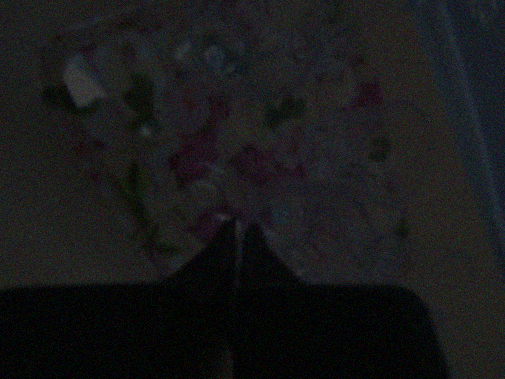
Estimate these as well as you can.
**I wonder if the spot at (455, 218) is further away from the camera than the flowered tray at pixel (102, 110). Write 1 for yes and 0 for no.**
1

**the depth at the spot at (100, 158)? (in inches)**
around 7.0 inches

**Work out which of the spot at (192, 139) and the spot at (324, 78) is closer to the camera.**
the spot at (192, 139)

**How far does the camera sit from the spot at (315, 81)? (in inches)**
around 9.0 inches

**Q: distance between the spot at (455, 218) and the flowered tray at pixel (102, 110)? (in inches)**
around 14.7 inches

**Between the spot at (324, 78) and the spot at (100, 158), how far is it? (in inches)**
around 6.5 inches

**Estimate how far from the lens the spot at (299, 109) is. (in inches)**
around 9.0 inches

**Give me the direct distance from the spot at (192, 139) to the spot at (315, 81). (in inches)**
around 4.0 inches

